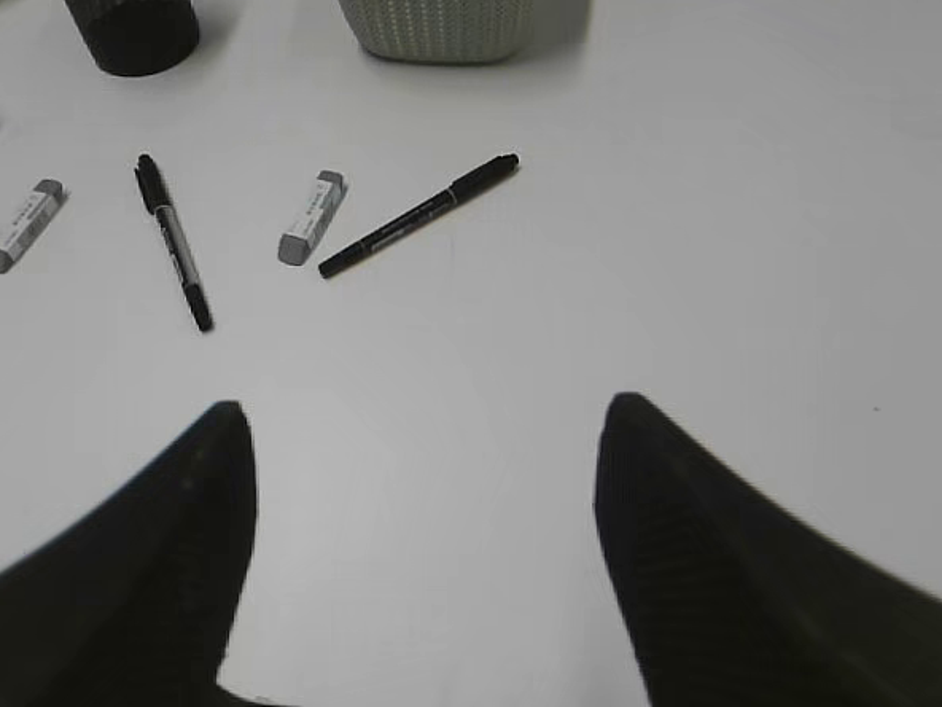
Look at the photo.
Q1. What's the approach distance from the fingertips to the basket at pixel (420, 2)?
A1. 0.407 meters from the fingertips.

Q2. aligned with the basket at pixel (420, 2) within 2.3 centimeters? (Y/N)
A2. N.

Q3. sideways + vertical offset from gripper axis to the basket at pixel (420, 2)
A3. You'd move 0.003 meters right and 0.038 meters up.

